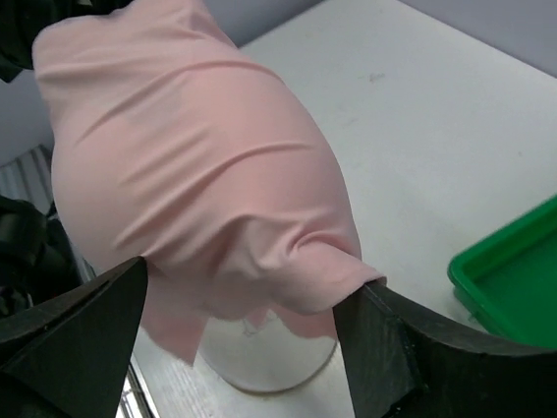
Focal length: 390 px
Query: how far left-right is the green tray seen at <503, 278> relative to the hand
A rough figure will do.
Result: Close to 28 cm to the right.
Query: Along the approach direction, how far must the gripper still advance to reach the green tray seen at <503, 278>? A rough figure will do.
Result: Roughly 14 cm ahead of the tips.
